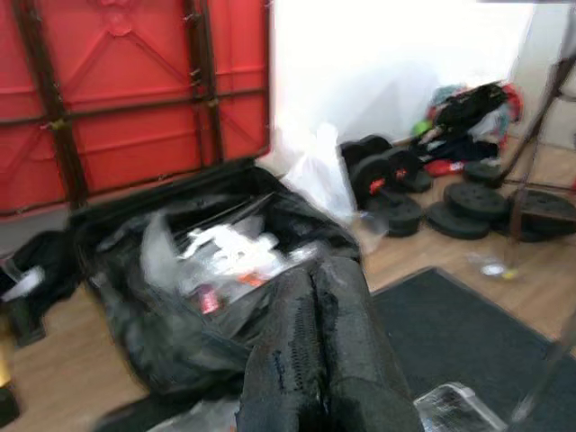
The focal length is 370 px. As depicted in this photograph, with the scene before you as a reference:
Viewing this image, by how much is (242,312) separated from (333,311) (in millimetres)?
557

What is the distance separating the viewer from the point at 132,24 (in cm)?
88.8

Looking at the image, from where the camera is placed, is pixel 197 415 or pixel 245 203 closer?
pixel 197 415

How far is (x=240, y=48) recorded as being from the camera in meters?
1.084

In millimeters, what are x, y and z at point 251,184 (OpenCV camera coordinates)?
(-100, -73, 936)

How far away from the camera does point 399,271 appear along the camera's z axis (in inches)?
41.74

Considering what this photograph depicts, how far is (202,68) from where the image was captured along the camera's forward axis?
0.994 m

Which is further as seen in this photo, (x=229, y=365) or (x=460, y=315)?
(x=460, y=315)

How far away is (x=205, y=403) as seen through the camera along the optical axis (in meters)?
0.660

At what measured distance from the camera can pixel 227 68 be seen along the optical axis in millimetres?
1081

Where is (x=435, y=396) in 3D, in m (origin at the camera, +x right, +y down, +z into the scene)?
(0.259, 0.330, 0.649)

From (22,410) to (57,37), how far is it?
2.561ft

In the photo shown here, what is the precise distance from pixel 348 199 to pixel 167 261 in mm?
684

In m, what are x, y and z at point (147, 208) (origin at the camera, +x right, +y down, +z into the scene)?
(-0.305, -0.009, 0.775)

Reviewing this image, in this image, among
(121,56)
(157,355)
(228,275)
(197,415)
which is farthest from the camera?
(121,56)

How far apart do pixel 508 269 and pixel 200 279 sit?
852mm

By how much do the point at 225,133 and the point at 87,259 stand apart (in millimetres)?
631

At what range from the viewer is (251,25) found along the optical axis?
1079mm

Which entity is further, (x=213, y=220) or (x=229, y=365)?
(x=213, y=220)

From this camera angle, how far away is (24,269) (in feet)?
3.039

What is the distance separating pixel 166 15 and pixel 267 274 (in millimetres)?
702

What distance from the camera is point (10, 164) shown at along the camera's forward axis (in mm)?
850

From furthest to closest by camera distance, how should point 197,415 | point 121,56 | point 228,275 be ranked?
1. point 121,56
2. point 228,275
3. point 197,415
